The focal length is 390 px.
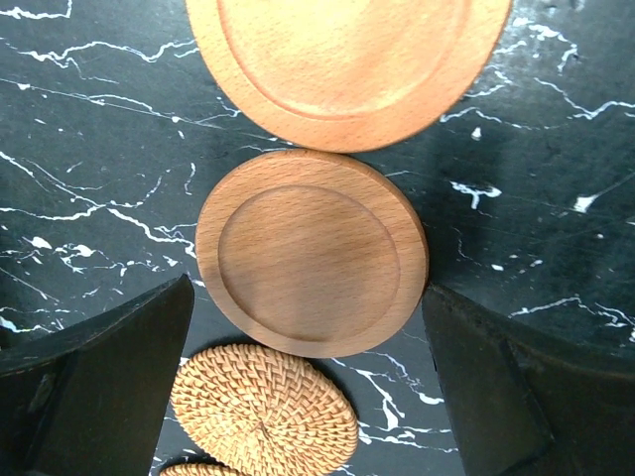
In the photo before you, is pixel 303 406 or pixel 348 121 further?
pixel 303 406

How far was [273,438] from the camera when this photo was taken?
202mm

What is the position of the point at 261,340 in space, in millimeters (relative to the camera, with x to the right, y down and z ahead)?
(-21, 44, 170)

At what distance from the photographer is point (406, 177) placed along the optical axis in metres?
0.13

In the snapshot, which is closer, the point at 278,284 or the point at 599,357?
the point at 599,357

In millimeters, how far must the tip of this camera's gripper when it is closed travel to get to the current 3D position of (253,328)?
35

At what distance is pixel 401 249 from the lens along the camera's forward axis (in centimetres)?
13.7

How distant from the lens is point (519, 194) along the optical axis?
12.8 cm

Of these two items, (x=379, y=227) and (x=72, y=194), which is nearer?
(x=379, y=227)

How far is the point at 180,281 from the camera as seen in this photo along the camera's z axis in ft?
0.46

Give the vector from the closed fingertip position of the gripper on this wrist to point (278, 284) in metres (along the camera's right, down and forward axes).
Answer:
(-0.011, -0.002, 0.004)

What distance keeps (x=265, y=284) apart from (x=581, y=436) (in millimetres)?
112

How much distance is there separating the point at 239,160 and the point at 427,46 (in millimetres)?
71

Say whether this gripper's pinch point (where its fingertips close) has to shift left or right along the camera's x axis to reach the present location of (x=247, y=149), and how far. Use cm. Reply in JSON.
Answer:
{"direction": "left", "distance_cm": 2.0}

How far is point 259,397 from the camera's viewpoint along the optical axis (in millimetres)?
188

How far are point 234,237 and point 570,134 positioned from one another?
0.379 ft

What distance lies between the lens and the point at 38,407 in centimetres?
6.7

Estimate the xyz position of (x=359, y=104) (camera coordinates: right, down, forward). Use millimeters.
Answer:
(15, -41, 118)

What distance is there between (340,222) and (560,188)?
0.236 ft

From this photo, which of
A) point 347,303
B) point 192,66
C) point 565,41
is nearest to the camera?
point 565,41

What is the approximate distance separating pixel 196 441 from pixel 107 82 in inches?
7.34

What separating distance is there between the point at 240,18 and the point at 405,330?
129 mm

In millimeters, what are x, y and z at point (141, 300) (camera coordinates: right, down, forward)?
(-51, 18, 117)

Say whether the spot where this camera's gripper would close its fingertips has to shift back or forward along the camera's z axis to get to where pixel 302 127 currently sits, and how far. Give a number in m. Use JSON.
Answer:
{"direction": "back", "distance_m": 0.026}

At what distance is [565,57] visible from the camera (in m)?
0.11

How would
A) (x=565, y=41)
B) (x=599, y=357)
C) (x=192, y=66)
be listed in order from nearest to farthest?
(x=599, y=357)
(x=565, y=41)
(x=192, y=66)

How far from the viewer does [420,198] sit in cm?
13.5
